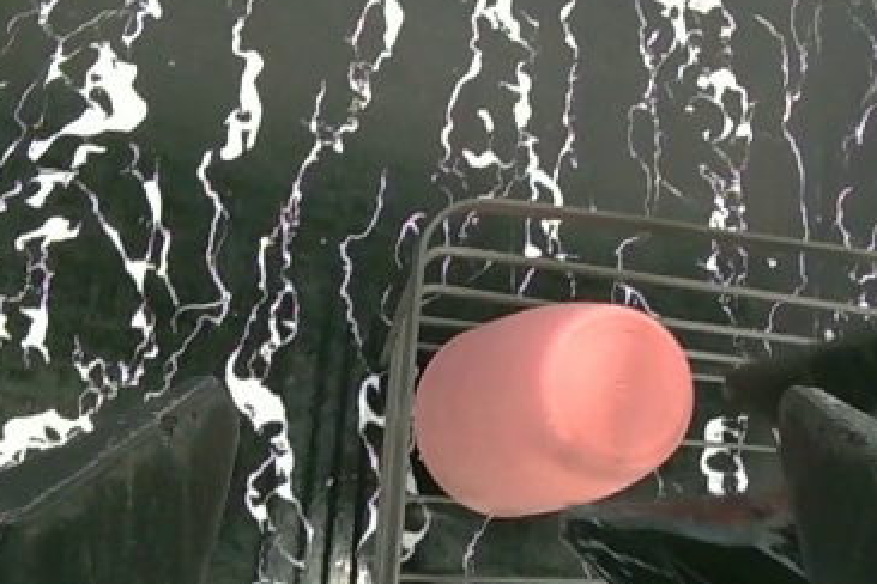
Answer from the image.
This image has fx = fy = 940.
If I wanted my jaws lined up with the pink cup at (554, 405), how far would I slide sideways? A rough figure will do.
Right 1 cm
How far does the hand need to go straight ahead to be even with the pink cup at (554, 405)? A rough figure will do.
About 7 cm
